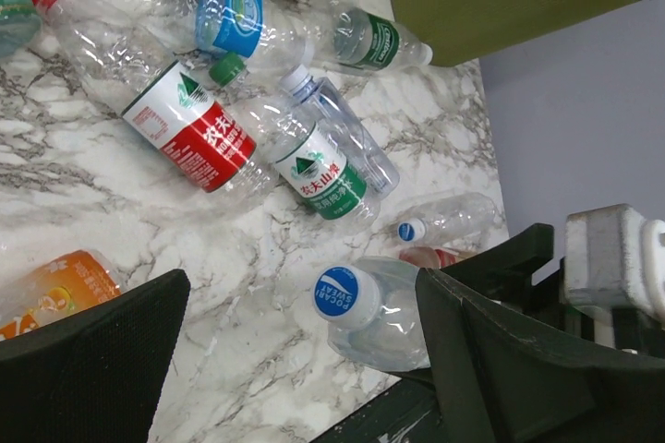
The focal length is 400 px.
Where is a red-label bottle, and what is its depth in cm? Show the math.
Position in the image: (192, 127)
Edge pixels: (147, 86), (233, 174)
Apparent span = √((233 - 147)² + (174 - 86)²) = 123 px
Real span ≈ 8.9 cm
Depth = focal length × real span / apparent span = 400 × 8.9 / 123 = 28.9 cm
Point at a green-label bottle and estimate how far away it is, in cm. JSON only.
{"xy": [320, 176], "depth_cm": 40.1}
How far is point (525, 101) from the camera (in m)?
0.800
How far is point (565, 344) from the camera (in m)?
0.079
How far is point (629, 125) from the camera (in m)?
0.685
